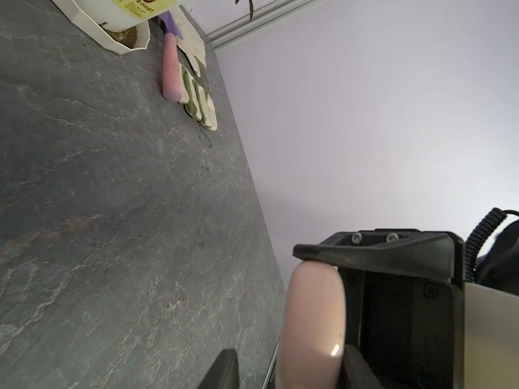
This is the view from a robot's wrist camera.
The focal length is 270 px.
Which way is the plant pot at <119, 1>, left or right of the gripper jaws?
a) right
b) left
b
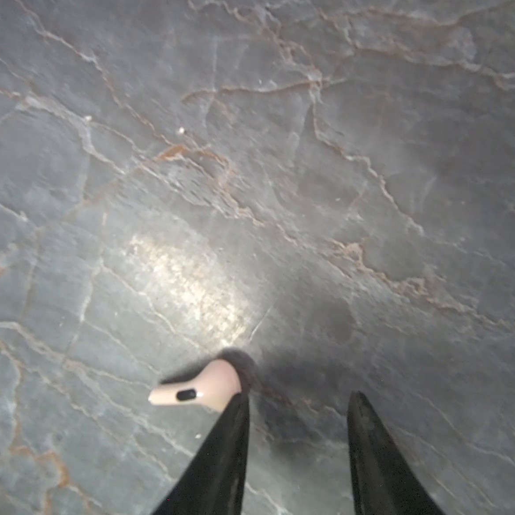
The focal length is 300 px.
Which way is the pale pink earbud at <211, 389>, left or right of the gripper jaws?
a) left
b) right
a
